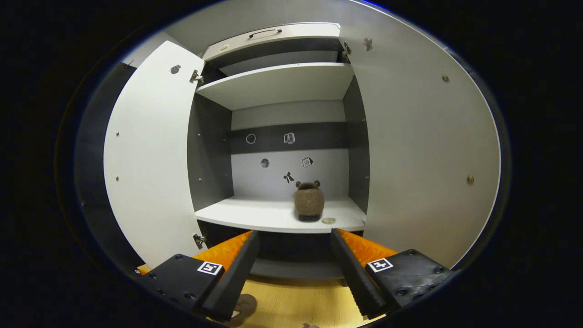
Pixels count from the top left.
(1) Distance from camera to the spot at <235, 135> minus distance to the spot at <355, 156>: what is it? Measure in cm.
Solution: Around 15.1 centimetres deeper.
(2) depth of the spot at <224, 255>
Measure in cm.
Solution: I'd estimate 8.5 centimetres.
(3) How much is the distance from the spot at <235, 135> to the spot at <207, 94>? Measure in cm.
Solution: Roughly 24.7 centimetres in a straight line.
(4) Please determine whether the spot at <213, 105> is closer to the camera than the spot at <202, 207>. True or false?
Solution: False
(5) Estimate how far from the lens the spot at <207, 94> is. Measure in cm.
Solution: I'd estimate 38.0 centimetres.
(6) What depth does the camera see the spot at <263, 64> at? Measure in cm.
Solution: It's about 44.4 centimetres away.
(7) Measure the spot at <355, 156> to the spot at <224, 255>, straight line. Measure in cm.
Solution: Around 45.1 centimetres.
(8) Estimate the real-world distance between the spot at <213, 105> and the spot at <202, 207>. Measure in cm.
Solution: Best guess: 42.5 centimetres.
